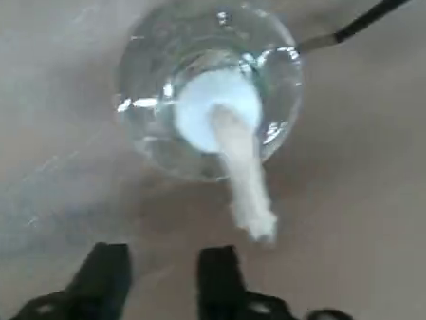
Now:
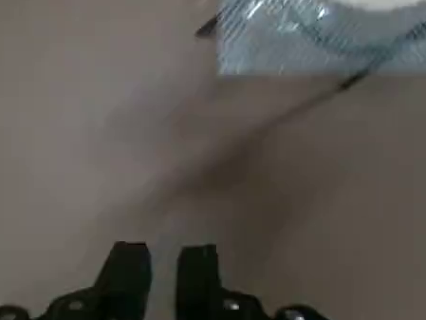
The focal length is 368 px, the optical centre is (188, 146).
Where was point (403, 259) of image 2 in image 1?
[353, 269]
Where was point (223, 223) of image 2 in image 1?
[133, 175]
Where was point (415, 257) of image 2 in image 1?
[368, 269]
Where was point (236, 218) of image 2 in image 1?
[152, 172]
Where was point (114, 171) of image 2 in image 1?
out of view
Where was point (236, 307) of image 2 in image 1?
on the gripper
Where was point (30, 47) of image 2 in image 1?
out of view
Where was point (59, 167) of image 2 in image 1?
out of view
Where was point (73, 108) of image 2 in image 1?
out of view
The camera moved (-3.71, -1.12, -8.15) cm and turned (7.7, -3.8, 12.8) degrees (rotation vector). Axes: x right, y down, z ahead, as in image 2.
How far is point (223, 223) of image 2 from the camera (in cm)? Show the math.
Same point in image 1: (133, 175)
Lens distortion: small
With the camera's turn undone = (133, 175) rotated by (-7.7, 3.8, -12.8) degrees = (170, 234)
Parallax in x = 170 - 223 = -53 px
Pixels from centre = 170 - 188 = -18 px
Depth = (focal length · move right - pixels from centre · move ahead) / parallax = (368 · (-3.71) - (-18) · (-8.15)) / (-53) = (-1365.28 - 146.7) / (-53) = -1511.98 / (-53) = 28.5 cm
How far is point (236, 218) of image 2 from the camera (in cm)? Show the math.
Same point in image 1: (152, 172)
Lens distortion: small
With the camera's turn undone = (152, 172) rotated by (-7.7, 3.8, -12.8) degrees = (188, 227)
Parallax in x = 188 - 236 = -48 px
Pixels from centre = 188 - 188 = 0 px
Depth = (focal length · move right - pixels from centre · move ahead) / parallax = (368 · (-3.71) - 0 · (-8.15)) / (-48) = (-1365.28 - 0) / (-48) = -1365.28 / (-48) = 28.4 cm
